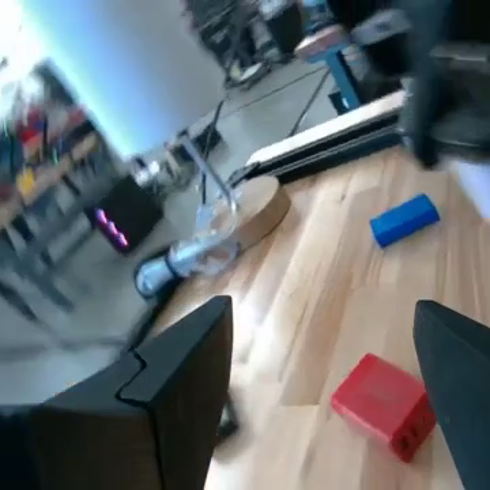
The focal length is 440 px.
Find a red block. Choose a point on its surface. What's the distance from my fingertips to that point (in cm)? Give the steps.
Where the fingertips would meet: at (327, 325), depth ≈ 11.0 cm
Red block: at (381, 396), depth ≈ 27.6 cm
Forward = object depth - fingertip depth = 27.6 - 11.0 = 16.6 cm
Right of the fingertips ≈ 5.0 cm
Down from the fingertips ≈ 7.4 cm
Distance = √(forward² + right² + down²) = √(16.6² + 5.0² + 7.4²) = 18.8 cm
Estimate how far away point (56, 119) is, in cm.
353.2
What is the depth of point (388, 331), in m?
0.350
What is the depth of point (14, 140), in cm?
347.5
